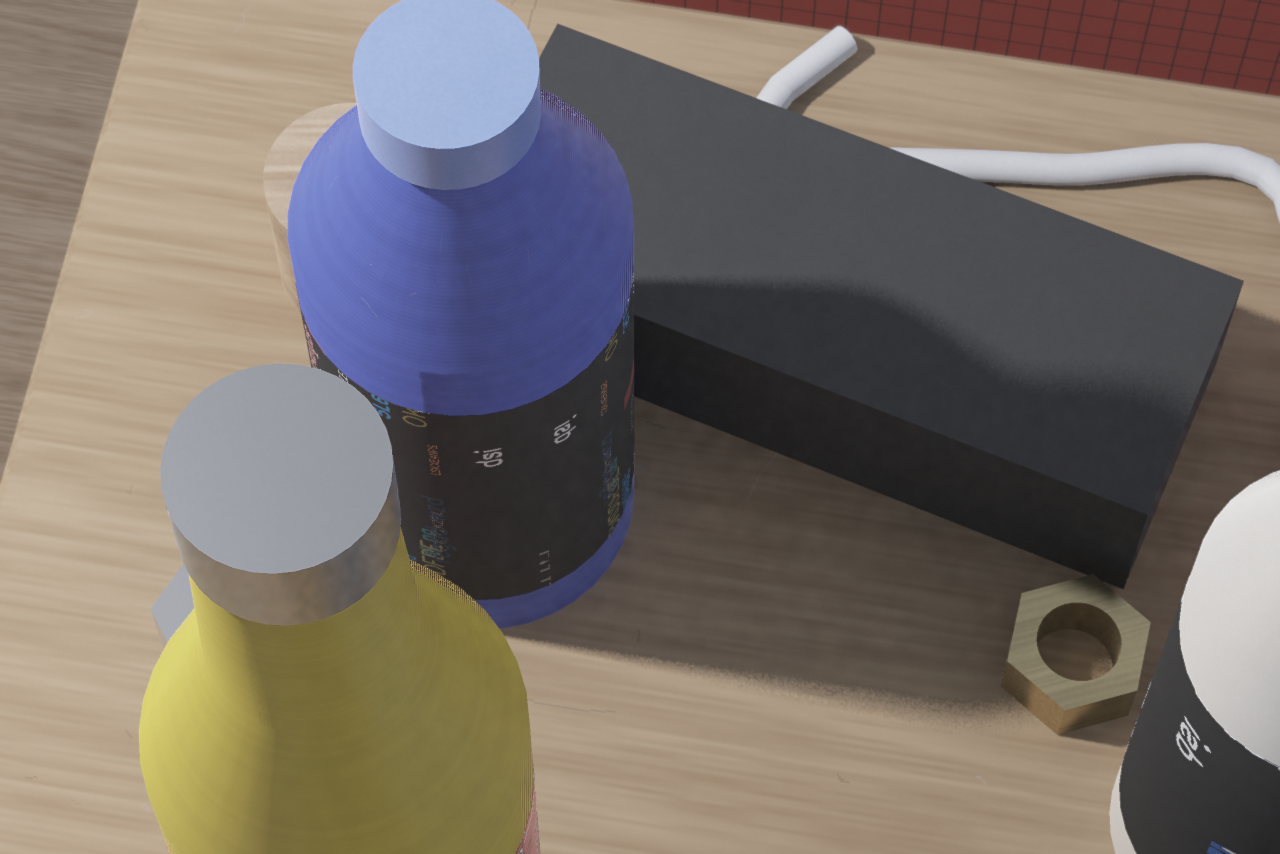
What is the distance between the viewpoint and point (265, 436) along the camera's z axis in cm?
43.9

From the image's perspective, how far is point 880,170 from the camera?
682 mm

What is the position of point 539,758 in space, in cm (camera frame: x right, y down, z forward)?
(-2.0, 6.5, 66.5)

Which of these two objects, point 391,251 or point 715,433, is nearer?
point 391,251

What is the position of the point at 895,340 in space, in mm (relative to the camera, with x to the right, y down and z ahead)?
(50, -17, 665)

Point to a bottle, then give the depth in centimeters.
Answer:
[322,647], 45.5 centimeters

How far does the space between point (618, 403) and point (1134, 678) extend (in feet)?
0.387

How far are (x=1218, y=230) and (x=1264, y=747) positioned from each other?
18.4 cm

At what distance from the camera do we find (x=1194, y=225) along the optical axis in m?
0.718

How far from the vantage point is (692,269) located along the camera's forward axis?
672mm

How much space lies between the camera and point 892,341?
66.5 centimetres

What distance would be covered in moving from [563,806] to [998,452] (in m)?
0.109

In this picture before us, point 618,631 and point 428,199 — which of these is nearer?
point 428,199

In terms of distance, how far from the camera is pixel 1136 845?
0.638m

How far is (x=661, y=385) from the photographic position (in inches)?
27.17

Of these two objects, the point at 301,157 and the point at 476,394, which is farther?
the point at 301,157

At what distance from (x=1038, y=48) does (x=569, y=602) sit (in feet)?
2.256

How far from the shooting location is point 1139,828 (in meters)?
0.632
